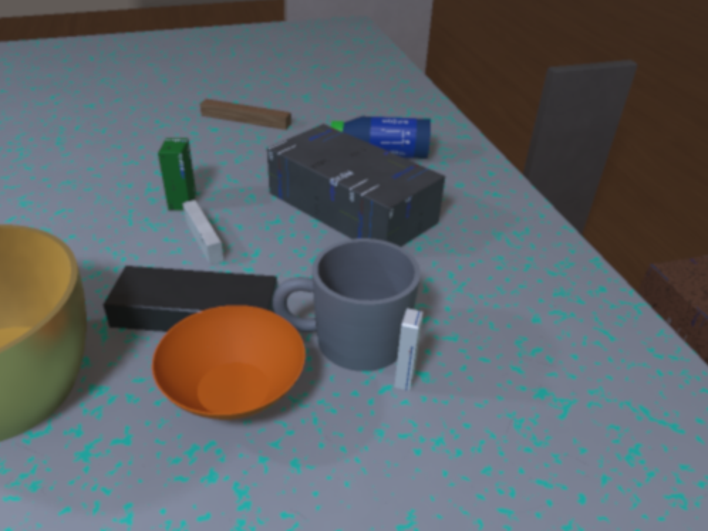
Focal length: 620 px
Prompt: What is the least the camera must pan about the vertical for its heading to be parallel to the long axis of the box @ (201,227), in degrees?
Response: 29°.

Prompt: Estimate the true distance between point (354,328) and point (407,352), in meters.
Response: 0.038 m.

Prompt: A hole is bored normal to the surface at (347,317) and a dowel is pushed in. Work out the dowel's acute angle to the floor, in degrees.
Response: 3°.

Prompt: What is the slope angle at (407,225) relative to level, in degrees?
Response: 90°.

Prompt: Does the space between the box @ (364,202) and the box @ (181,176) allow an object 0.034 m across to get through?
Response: Yes.

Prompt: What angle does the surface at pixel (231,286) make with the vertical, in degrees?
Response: 90°.

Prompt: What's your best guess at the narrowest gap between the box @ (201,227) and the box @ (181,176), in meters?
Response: 0.016 m.

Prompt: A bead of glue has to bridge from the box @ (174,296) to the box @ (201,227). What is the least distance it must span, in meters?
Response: 0.039 m.

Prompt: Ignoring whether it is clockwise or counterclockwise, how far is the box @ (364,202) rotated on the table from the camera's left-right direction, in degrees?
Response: 43°.

